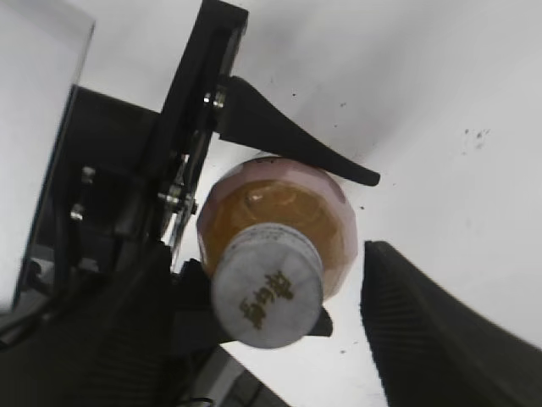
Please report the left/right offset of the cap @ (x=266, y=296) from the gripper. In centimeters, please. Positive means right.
-0.1
